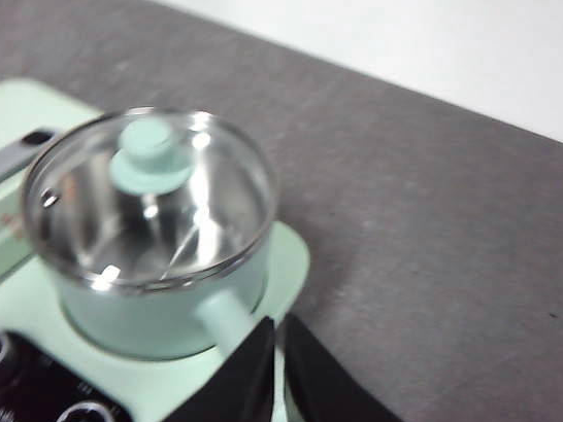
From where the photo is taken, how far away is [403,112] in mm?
650

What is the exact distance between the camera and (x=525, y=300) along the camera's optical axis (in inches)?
17.58

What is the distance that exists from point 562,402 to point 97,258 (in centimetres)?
38.1

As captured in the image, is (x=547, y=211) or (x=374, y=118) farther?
(x=374, y=118)

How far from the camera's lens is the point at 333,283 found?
43.8 centimetres

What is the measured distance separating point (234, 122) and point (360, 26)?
0.799 ft

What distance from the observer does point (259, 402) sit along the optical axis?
0.298 feet

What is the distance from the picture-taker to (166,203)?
317mm

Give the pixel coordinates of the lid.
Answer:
(152,197)

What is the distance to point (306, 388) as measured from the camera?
8.4 centimetres

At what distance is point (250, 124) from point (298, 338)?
51.4 centimetres

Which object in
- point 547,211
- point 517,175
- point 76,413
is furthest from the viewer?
point 517,175

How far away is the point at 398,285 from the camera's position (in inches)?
17.50

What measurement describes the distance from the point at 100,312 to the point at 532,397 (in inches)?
13.44

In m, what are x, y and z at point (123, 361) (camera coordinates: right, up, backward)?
(-0.106, -0.101, -0.309)

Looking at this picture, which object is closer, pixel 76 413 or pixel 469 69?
pixel 76 413

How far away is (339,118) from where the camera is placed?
626 millimetres

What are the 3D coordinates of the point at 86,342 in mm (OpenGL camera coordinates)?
(-133, -90, -316)
